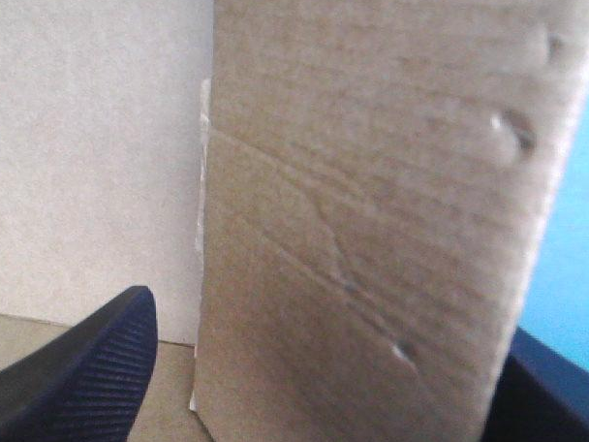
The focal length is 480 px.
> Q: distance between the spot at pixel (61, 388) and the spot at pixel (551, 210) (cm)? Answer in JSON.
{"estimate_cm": 17.1}
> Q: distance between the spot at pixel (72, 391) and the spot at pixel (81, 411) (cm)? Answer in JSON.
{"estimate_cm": 0.6}
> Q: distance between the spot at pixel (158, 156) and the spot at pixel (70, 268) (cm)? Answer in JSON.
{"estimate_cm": 6.3}
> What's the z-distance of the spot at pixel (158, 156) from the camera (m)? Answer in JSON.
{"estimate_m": 0.188}
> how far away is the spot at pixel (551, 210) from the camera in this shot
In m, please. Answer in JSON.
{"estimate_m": 0.181}
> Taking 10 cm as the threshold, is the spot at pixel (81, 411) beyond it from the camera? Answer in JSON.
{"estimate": false}
